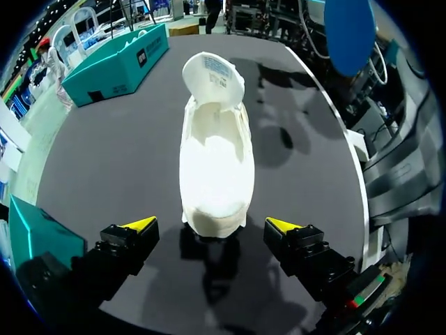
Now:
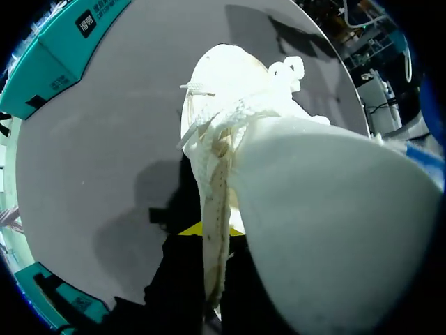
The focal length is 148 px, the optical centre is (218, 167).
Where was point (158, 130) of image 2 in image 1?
[178, 121]
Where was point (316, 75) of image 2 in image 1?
[285, 97]
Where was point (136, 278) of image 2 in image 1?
[129, 209]
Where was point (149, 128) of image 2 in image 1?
[173, 120]
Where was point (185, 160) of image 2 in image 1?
hidden
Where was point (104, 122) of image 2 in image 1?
[148, 115]
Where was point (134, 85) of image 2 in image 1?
[169, 100]
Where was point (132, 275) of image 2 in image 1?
[128, 206]
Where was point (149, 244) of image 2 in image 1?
[152, 179]
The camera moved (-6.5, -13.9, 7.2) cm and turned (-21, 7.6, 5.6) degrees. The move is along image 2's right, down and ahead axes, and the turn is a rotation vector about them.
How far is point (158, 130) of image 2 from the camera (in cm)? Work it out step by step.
In image 1: (178, 121)
Lens distortion: too large to triangulate
Estimated depth ≈ 15.0 cm
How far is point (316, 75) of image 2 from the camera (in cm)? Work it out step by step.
In image 1: (285, 97)
Lens distortion: too large to triangulate
Estimated depth ≈ 19.2 cm
